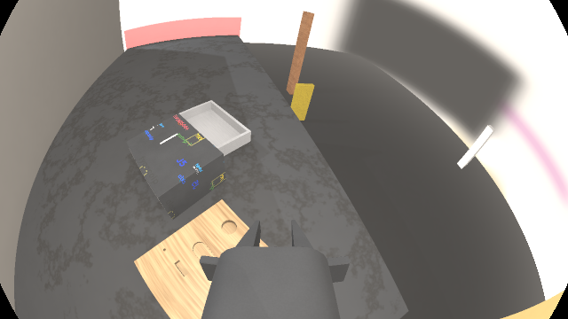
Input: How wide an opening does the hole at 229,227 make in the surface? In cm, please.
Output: about 2.1 cm
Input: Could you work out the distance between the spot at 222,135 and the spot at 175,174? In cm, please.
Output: about 16.1 cm
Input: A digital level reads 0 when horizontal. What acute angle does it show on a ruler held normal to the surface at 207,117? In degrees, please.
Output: about 90 degrees
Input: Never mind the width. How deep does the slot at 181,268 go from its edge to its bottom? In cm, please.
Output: about 0.6 cm
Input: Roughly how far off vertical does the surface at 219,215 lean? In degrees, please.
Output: about 90 degrees
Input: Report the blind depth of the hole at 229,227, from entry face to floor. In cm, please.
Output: about 0.8 cm
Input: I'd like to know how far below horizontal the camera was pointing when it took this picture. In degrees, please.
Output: about 46 degrees
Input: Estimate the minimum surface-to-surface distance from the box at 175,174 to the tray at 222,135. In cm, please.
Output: about 0.5 cm
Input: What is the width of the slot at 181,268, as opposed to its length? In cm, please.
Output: about 0.8 cm
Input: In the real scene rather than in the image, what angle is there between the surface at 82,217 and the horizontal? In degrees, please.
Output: about 0 degrees
